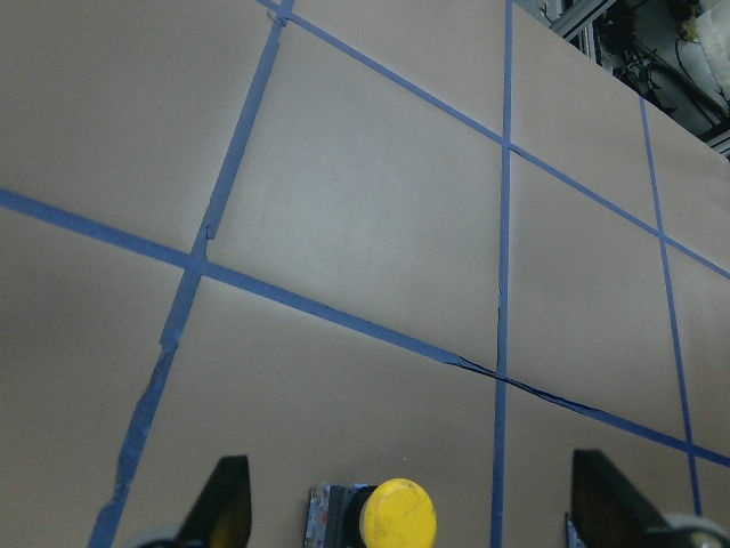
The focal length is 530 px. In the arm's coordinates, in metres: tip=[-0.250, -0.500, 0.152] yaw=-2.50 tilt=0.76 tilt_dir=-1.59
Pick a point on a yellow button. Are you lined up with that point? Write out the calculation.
Yellow button: pixel (399, 514)
Where the gripper would land if it went straight down: (247, 500)
Gap right in the picture: about 0.047 m
Gap up in the picture: about -0.010 m
Picture right, in the arm's axes = (cos(yaw), sin(yaw)) = (cos(-2.50), sin(-2.50)) = (-0.801, -0.598)
Picture up, in the arm's axes = (-sin(yaw), cos(yaw)) = (0.598, -0.801)
Move = gap right * picture right + gap up * picture up = 0.047 * (-0.801, -0.598) + (-0.010) * (0.598, -0.801) = (-0.044, -0.020) m
Goal = tip + move = (-0.250, -0.500) + (-0.044, -0.020) = (-0.294, -0.520) m
Distance to move = sqrt((-0.044)^2 + (-0.020)^2) = 0.048 m
Lined up (within 0.02 m)? 0.048 >= 0.02, so no
